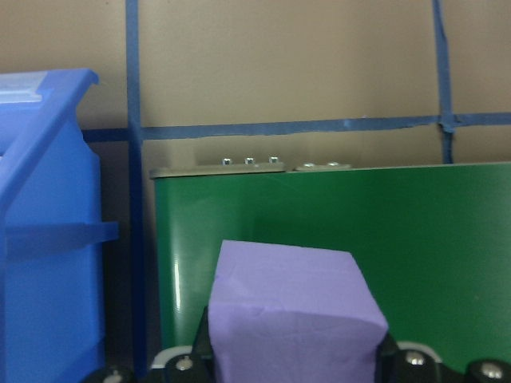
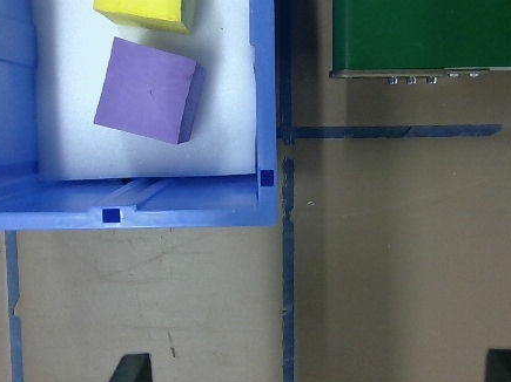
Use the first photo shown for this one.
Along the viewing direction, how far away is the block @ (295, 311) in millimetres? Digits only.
134
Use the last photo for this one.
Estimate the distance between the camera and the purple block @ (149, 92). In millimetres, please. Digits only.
370
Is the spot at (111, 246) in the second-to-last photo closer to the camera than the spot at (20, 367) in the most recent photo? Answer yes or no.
Yes.
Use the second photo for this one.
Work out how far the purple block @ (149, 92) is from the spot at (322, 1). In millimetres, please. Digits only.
174
